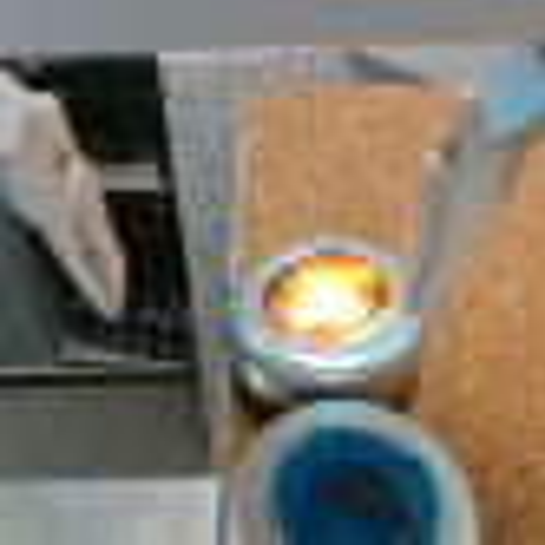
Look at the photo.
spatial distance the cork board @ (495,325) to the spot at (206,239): 0.88 m
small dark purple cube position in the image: not in this picture
